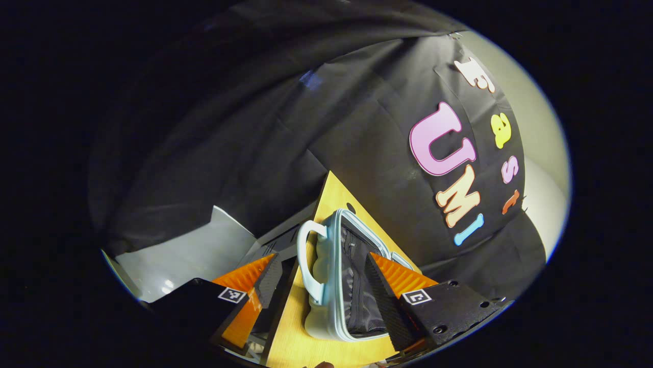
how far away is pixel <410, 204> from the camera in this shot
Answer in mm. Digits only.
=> 744
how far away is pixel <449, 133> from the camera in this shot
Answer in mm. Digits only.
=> 542
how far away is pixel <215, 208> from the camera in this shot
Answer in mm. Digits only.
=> 823
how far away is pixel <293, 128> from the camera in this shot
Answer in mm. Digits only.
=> 638
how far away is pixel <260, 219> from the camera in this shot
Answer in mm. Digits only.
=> 912
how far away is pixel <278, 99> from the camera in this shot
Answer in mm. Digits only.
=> 574
